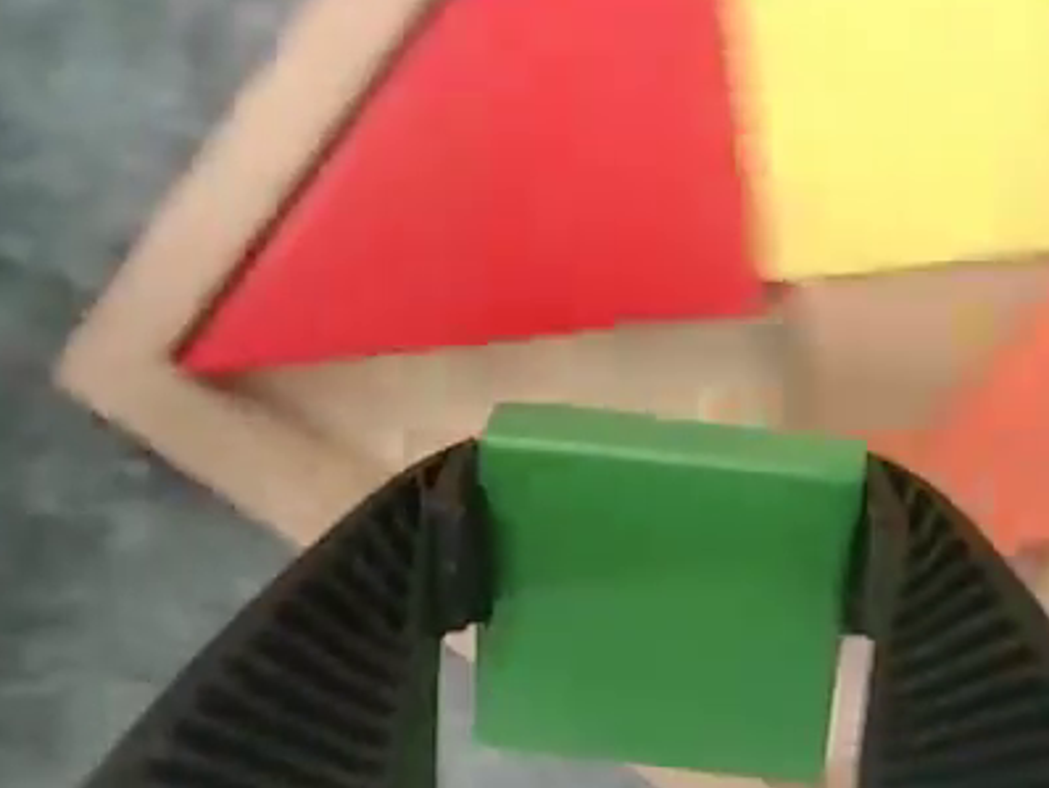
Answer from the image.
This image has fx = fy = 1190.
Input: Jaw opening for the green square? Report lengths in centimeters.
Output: 3.4cm
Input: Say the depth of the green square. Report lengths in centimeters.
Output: 12.0cm
